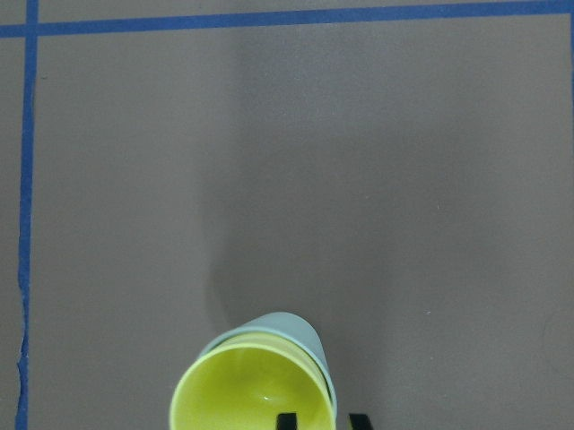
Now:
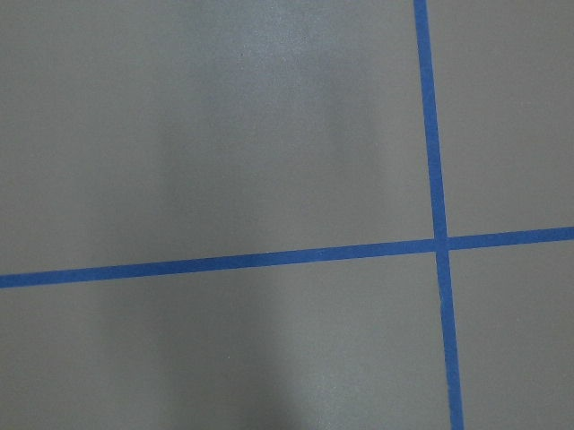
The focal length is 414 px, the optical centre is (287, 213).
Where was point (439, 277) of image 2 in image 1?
[571, 43]
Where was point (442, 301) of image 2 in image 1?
[572, 69]
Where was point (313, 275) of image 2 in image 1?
[430, 34]
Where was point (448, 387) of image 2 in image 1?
[573, 163]
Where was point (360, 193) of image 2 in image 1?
out of view
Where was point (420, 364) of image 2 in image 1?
[542, 135]
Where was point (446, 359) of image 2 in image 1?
[572, 132]
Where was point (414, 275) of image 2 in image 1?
[543, 39]
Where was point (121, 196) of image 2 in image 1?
out of view
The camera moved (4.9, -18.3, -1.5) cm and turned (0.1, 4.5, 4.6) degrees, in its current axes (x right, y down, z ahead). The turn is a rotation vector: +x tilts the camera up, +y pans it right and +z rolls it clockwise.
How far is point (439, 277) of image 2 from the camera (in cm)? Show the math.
In image 1: (571, 43)
Lens distortion: small
Corrected for the turn = (571, 43) rotated by (-0.1, -4.5, -4.6) degrees = (512, 32)
Shift in y = 32 - 277 = -245 px
Pixels from centre = 32 - 213 = -181 px
Depth = (focal length * move down - pixels from centre * move ahead) / shift = (414 * (-18.3) - (-181) * (-1.5)) / (-245) = (-7576.2 - 271.5) / (-245) = -7847.7 / (-245) = 32.0 cm
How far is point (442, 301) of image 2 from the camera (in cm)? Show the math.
In image 1: (572, 69)
Lens distortion: small
Corrected for the turn = (572, 69) rotated by (-0.1, -4.5, -4.6) degrees = (515, 57)
Shift in y = 57 - 301 = -244 px
Pixels from centre = 57 - 213 = -156 px
Depth = (focal length * move down - pixels from centre * move ahead) / shift = (414 * (-18.3) - (-156) * (-1.5)) / (-244) = (-7576.2 - 234) / (-244) = -7810.2 / (-244) = 32.0 cm
